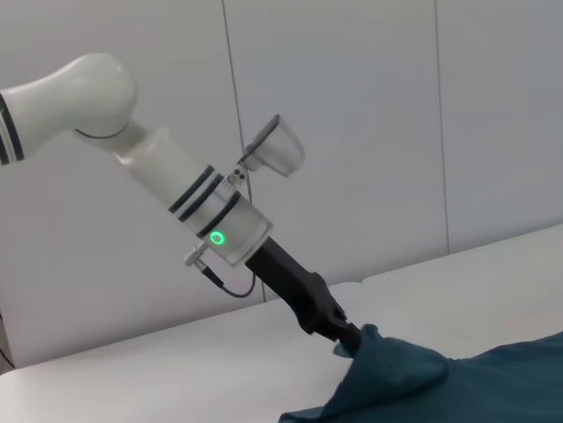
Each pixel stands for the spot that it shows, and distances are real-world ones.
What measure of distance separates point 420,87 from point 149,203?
47.9 centimetres

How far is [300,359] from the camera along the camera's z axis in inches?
28.33

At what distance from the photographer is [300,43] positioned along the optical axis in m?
0.840

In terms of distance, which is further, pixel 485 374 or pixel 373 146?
pixel 373 146

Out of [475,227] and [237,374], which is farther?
[475,227]

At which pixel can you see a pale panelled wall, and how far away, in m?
[357, 104], 0.894 m

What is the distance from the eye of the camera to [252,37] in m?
0.814

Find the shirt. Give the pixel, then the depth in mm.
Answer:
(467, 387), 614 mm

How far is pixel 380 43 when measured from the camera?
2.894 ft

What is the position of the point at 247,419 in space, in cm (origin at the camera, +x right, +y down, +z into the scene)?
(-3.6, 22.5, 60.1)

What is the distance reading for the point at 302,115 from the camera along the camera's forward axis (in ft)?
2.848

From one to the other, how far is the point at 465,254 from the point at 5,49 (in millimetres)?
816

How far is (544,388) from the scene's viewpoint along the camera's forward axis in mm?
590

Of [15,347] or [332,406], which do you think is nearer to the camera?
[332,406]

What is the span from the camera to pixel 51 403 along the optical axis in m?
0.702

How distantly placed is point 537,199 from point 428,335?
1.573 ft

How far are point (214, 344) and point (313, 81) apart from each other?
16.68 inches

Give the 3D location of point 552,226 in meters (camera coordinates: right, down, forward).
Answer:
(0.545, 0.030, 1.118)

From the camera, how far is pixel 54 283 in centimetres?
81.1
